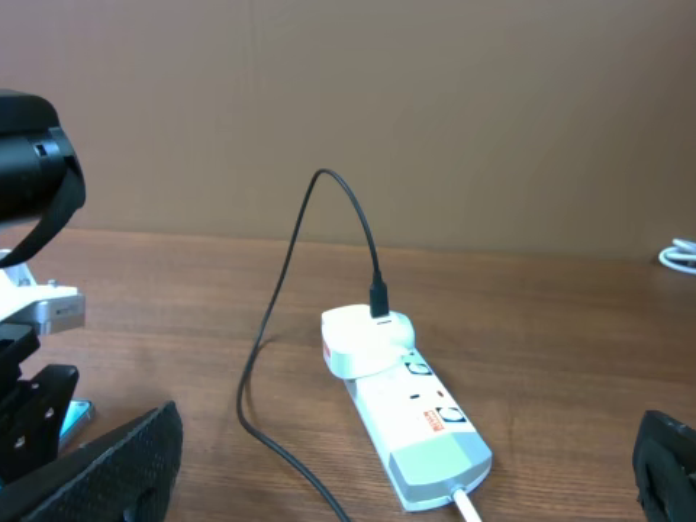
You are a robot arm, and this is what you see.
> The phone: how far in front of the fingers, along the direction the hand points? Answer in a sentence.
The remaining forward travel before the fingers are even with the phone is 18.1 cm.
> What direction, left or right, puts the gripper in line with the phone? Answer in a sentence.
With the gripper as reference, the phone sits to the left.
